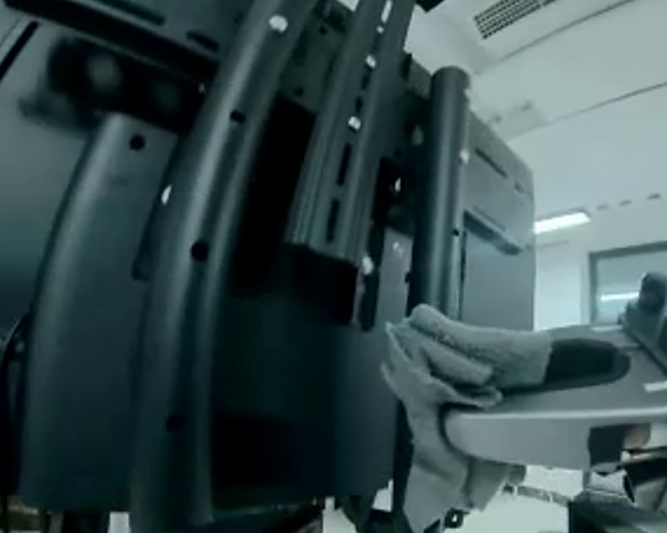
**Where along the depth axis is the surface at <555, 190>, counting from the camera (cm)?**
286.1 cm

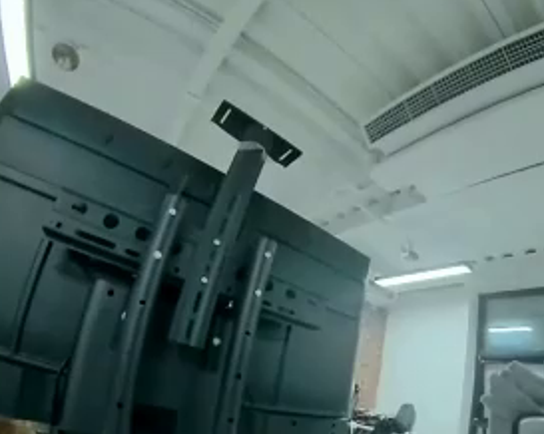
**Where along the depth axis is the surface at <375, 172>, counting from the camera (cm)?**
204.9 cm

